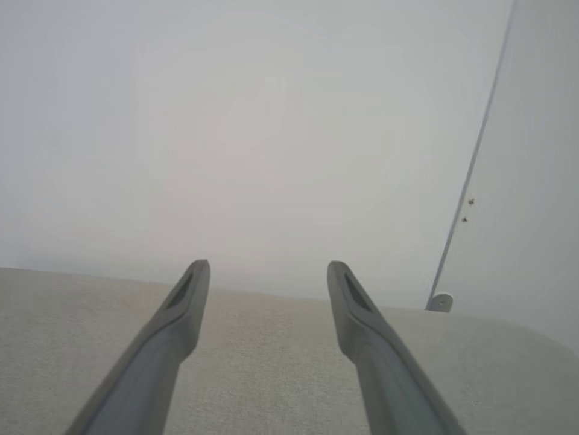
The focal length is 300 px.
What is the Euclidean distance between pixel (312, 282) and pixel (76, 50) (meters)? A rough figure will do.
0.61 meters.
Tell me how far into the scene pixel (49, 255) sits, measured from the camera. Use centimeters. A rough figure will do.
64 centimeters.
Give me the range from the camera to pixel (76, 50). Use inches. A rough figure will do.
19 inches.
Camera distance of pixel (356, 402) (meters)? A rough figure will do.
0.30 meters.
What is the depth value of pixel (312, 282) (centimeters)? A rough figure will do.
63 centimeters.
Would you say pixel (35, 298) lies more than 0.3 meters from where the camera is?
Yes.
